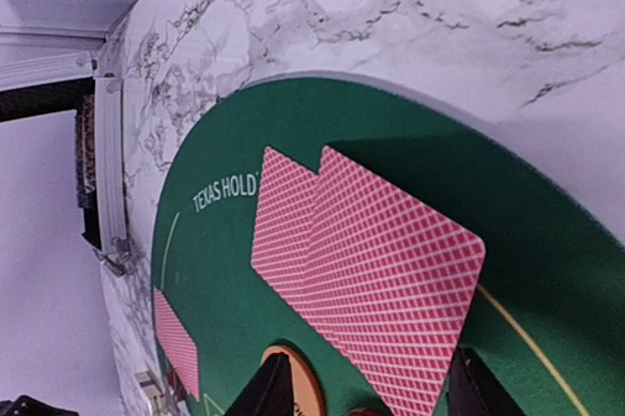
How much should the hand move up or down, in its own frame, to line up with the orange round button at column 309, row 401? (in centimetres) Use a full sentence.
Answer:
The up/down move of the end effector in its own frame that lines it up with the orange round button at column 309, row 401 is 8.5 centimetres down.
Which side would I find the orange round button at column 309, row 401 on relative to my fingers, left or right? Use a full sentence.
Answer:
Relative to the end effector, the orange round button at column 309, row 401 falls on the left.
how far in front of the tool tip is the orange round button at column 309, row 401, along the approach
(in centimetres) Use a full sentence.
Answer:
Moving straight along its axis, the tool tip reaches the level of the orange round button at column 309, row 401 after 4.2 centimetres.
